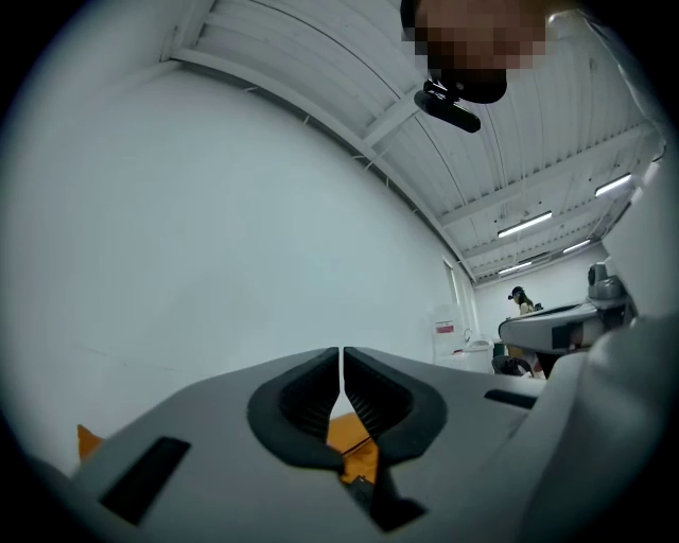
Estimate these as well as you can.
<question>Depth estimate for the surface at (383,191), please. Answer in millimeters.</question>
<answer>Around 1574 millimeters</answer>
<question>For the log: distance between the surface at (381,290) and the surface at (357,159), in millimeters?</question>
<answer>Around 1338 millimeters</answer>
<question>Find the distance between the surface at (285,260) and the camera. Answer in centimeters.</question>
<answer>Around 63.7 centimeters</answer>
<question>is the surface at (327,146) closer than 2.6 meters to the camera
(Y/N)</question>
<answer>Y</answer>
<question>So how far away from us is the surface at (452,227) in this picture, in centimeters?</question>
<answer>Around 252.2 centimeters</answer>
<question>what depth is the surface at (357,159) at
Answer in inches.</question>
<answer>Around 56.4 inches</answer>
